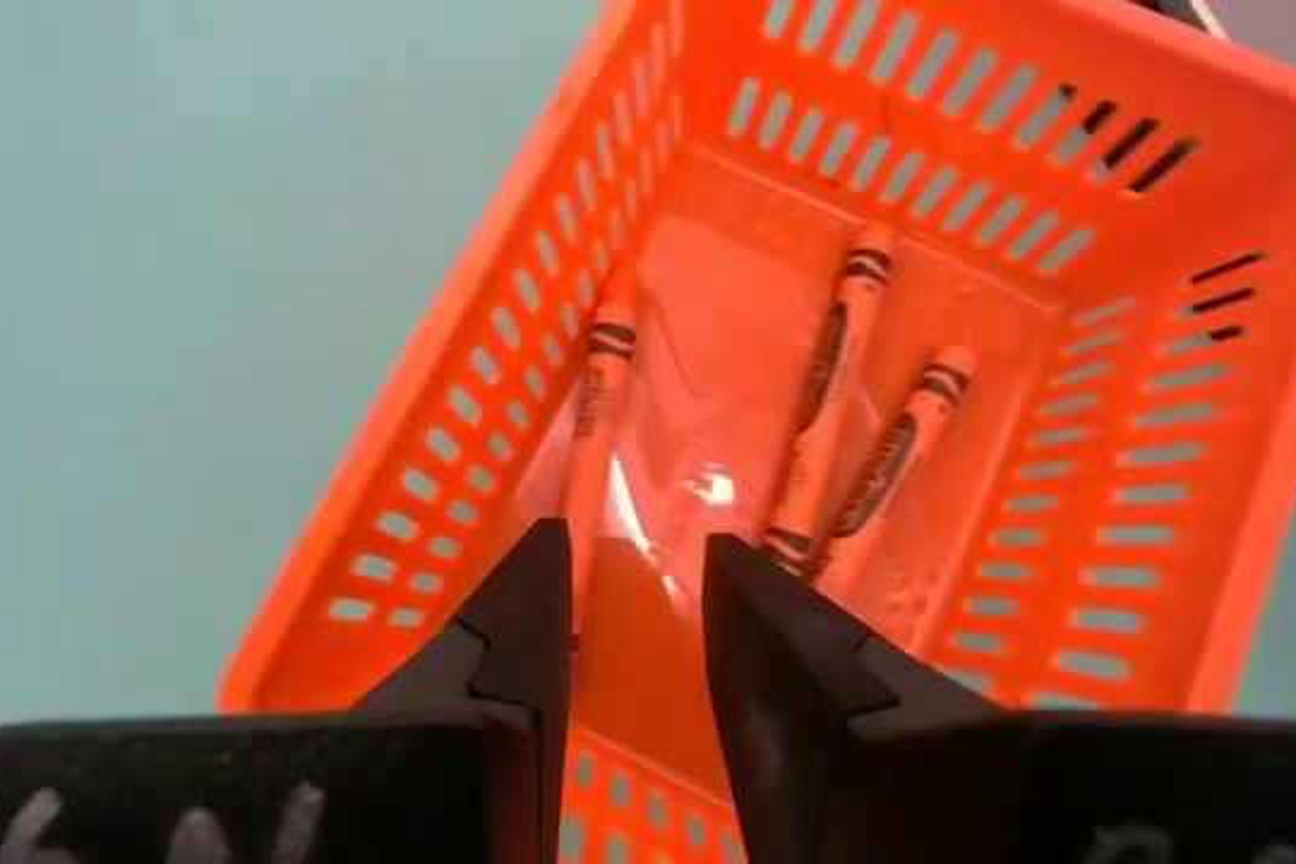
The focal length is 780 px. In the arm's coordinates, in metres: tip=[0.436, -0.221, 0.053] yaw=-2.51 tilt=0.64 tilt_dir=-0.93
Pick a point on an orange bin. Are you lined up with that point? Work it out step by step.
Orange bin: pixel (1078, 147)
Spot straight below the gripper: (620, 596)
Offset right in the image: about 0.082 m
Offset up in the image: about 0.076 m
Image right, in the arm's axes = (cos(yaw), sin(yaw)) = (cos(-2.51), sin(-2.51)) = (-0.807, -0.590)
Image up, in the arm's axes = (-sin(yaw), cos(yaw)) = (0.590, -0.807)
Move = offset right * image right + offset up * image up = 0.082 * (-0.807, -0.590) + 0.076 * (0.590, -0.807) = (-0.021, -0.110) m
Target = tip + move = (0.436, -0.221) + (-0.021, -0.110) = (0.415, -0.331) m
Distance to move = sqrt((-0.021)^2 + (-0.110)^2) = 0.112 m
Lined up (within 0.02 m)? 0.112 >= 0.02, so no
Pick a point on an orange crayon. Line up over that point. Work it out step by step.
Orange crayon: pixel (865, 265)
Spot straight below the gripper: (620, 596)
Offset right in the image: about 0.051 m
Offset up in the image: about 0.067 m
Image right, in the arm's axes = (cos(yaw), sin(yaw)) = (cos(-2.51), sin(-2.51)) = (-0.807, -0.590)
Image up, in the arm's axes = (-sin(yaw), cos(yaw)) = (0.590, -0.807)
Move = offset right * image right + offset up * image up = 0.051 * (-0.807, -0.590) + 0.067 * (0.590, -0.807) = (-0.002, -0.084) m
Target = tip + move = (0.436, -0.221) + (-0.002, -0.084) = (0.434, -0.305) m
Distance to move = sqrt((-0.002)^2 + (-0.084)^2) = 0.084 m
Already lined up (within 0.02 m)? 0.084 >= 0.02, so no
